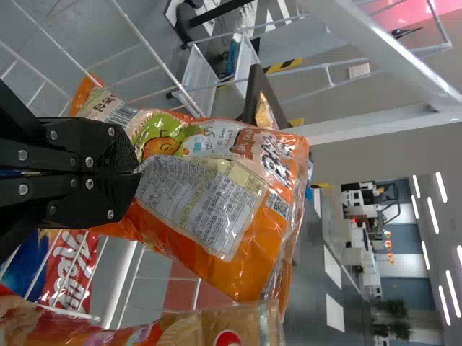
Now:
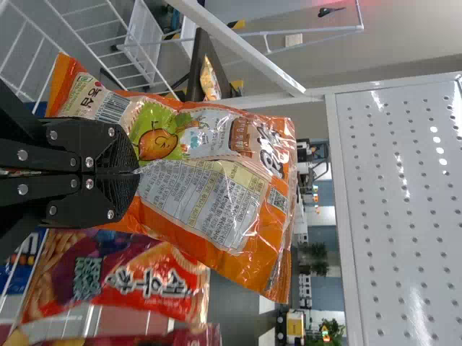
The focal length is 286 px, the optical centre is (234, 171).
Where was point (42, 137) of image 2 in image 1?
on the gripper
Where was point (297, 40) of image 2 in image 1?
[363, 71]
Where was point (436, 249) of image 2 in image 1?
out of view
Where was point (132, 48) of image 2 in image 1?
[187, 94]
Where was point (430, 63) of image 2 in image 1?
out of view
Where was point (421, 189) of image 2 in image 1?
out of view
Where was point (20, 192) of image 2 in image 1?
on the gripper
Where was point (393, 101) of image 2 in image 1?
out of view
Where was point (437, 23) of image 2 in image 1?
out of view
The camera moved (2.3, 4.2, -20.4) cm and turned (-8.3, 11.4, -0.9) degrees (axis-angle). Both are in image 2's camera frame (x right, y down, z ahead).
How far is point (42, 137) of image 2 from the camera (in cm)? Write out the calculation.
Match in image 1: it moves with the camera, so can't triangulate
Depth: about 10.7 cm
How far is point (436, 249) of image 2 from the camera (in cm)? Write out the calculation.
Match in image 1: out of view, so can't triangulate
Depth: about 31.3 cm
